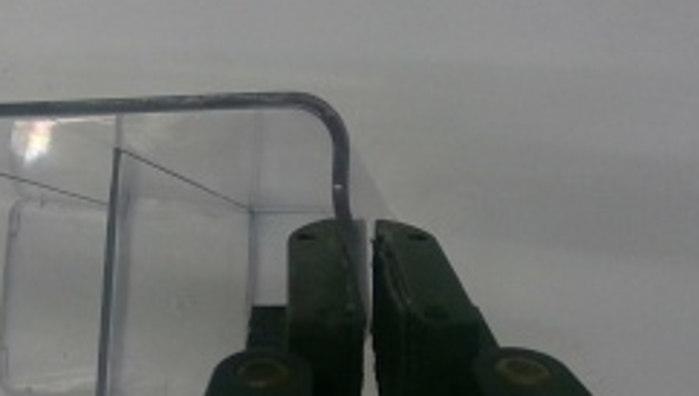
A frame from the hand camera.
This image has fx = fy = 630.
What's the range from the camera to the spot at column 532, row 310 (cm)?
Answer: 17.0 centimetres
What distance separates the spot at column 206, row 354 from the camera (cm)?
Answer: 18.3 centimetres
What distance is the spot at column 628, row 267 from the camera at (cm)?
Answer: 16.8 centimetres
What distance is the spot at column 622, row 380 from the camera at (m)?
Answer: 0.164 metres
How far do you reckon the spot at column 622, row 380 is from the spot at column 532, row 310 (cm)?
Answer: 2.8 centimetres
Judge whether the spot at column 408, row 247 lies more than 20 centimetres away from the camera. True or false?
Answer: false
